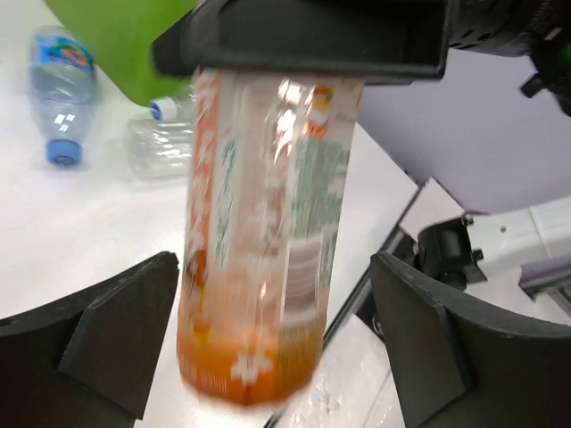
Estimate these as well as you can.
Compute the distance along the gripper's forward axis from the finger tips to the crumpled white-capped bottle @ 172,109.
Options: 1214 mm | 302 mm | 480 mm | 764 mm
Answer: 302 mm
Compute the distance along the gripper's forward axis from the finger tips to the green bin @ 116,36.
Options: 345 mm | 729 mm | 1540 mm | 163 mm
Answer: 345 mm
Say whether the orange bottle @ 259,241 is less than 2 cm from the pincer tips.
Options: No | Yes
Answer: No
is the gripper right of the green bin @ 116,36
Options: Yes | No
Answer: Yes
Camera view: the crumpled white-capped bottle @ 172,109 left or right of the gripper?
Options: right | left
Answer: left
